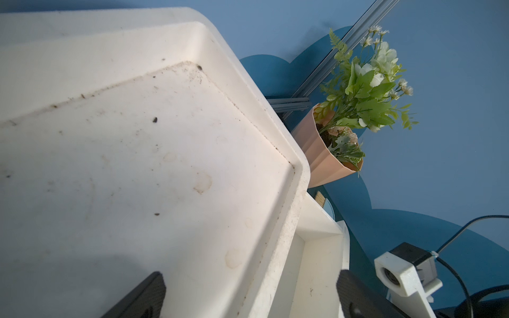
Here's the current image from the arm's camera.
1. Is the peach flower pot at <329, 170> within a radius of 950 mm around the gripper fingertips?
yes
